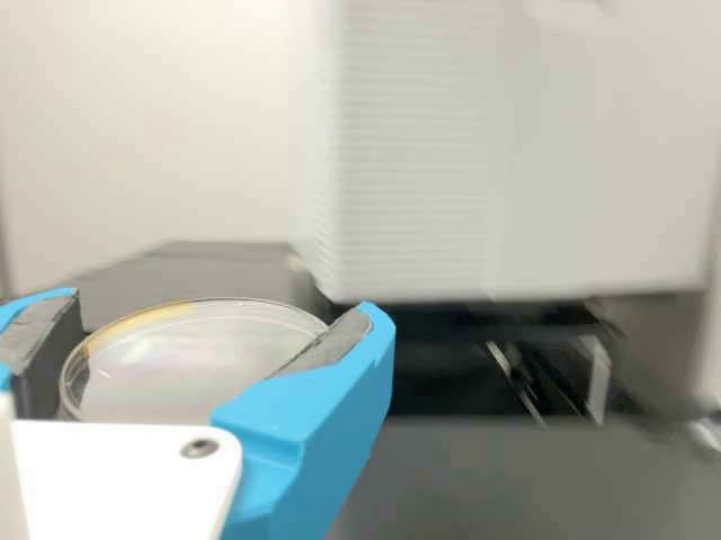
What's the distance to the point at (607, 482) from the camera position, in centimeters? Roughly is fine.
Approximately 22 cm
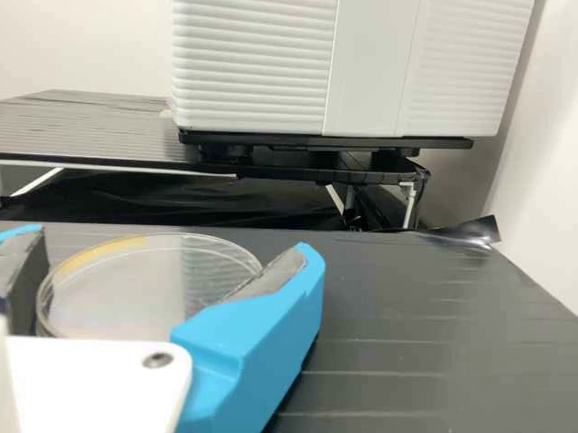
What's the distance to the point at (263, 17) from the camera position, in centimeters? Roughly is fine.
Approximately 32 cm
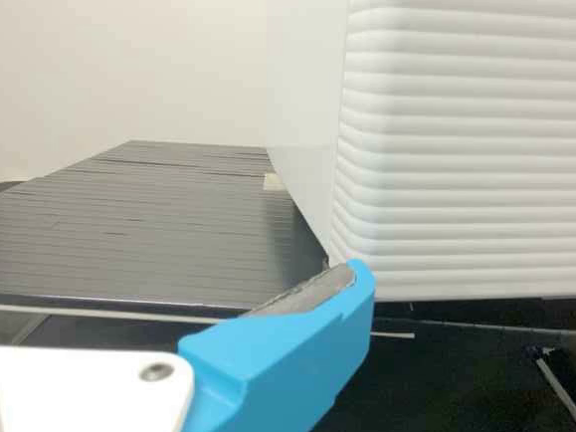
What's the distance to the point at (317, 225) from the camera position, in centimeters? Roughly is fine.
Approximately 28 cm
